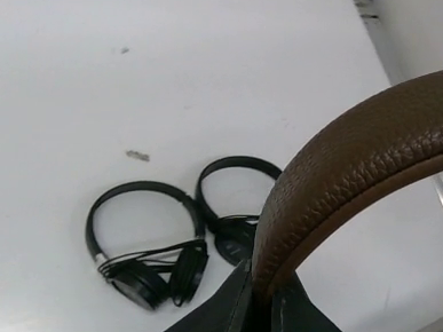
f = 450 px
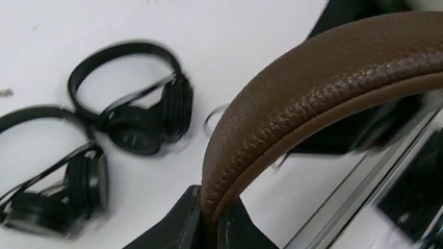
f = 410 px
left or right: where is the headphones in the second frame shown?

left

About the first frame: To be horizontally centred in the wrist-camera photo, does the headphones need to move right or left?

right

